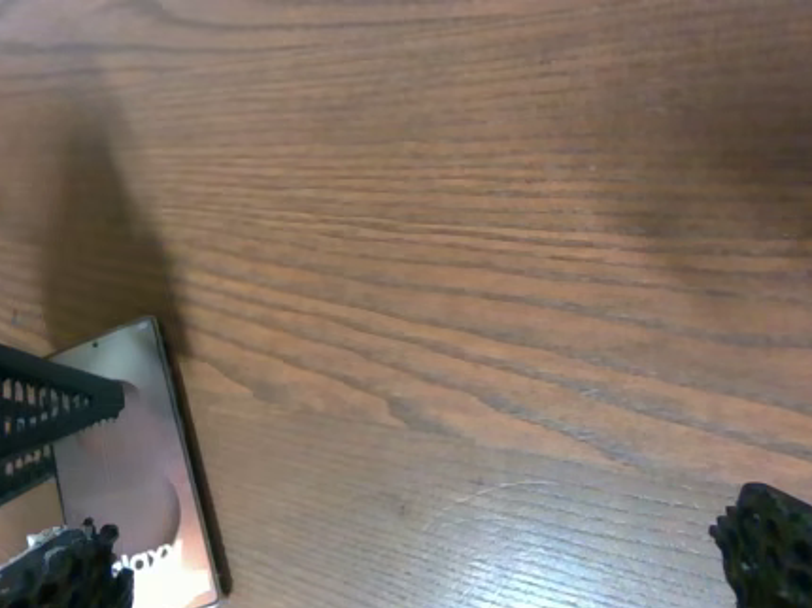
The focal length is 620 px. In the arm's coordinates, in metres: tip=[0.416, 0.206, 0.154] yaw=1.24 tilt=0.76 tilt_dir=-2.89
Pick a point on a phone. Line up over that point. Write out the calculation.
Phone: at (129, 478)
Spot straight below the gripper: (593, 500)
Error right in the image ≈ -0.244 m
Error up in the image ≈ 0.001 m
Image right, in the arm's axes = (cos(yaw), sin(yaw)) = (cos(1.24), sin(1.24)) = (0.325, 0.946)
Image up, in the arm's axes = (-sin(yaw), cos(yaw)) = (-0.946, 0.325)
Move = error right × image right + error up × image up = -0.244 × (0.325, 0.946) + 0.001 × (-0.946, 0.325) = (-0.080, -0.230) m
Target = tip + move = (0.416, 0.206) + (-0.080, -0.230) = (0.336, -0.024) m
Distance to move = √((-0.080)² + (-0.230)²) = 0.244 m
Already lined up (within 0.02 m)? 0.244 ≥ 0.02, so no
